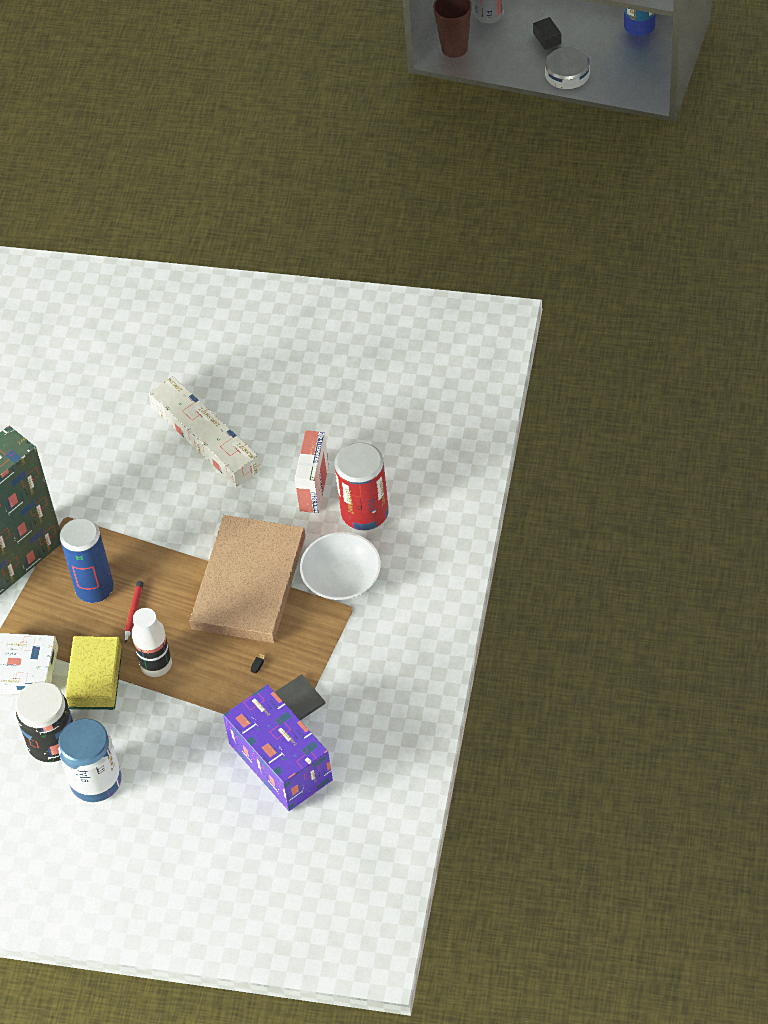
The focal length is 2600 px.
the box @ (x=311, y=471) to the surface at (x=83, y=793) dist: 54 cm
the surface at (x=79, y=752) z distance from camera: 326 cm
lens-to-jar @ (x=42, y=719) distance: 330 cm
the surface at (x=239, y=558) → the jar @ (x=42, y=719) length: 38 cm
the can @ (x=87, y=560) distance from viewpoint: 343 cm
